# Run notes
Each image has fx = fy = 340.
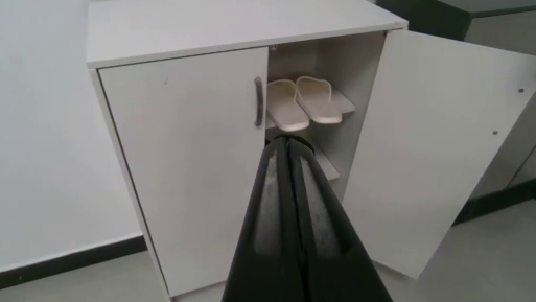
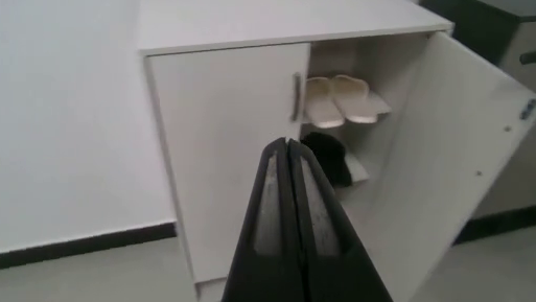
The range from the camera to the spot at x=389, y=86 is 84.1 cm.
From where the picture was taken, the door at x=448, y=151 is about 72.2 cm away.
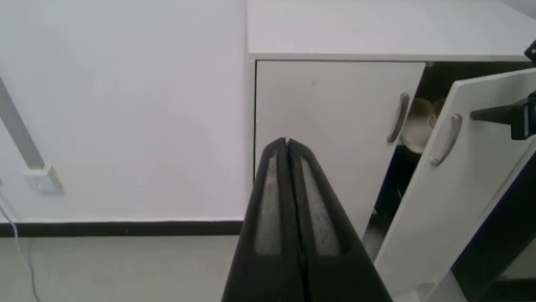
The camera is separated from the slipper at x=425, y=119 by 77.3 cm.
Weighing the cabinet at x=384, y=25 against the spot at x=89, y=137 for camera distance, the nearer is the cabinet at x=384, y=25.
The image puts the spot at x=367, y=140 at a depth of 62.9 cm.
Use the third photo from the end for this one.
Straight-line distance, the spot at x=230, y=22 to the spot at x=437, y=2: 47.1 cm.
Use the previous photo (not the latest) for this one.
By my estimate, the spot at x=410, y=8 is 68.6 cm from the camera.
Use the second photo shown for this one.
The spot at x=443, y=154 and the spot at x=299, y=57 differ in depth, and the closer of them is the spot at x=299, y=57.
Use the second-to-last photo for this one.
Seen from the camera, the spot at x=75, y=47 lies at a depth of 76.6 cm.
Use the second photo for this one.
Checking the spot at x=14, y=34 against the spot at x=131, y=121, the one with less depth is the spot at x=14, y=34.
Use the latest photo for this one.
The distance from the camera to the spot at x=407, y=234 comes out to 75.5 cm.
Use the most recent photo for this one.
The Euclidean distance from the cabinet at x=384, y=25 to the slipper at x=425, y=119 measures 26.3 cm.
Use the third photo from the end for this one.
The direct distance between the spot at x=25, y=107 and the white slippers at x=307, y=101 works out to 64.9 cm.
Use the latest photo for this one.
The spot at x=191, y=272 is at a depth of 114.7 cm.
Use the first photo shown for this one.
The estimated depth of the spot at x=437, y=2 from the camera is 75.7 cm.
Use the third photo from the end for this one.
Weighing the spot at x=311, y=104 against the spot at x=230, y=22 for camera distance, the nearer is the spot at x=230, y=22.
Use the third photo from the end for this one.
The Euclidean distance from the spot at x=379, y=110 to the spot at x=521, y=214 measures 112.1 cm.
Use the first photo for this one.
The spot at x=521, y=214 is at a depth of 143.9 cm.
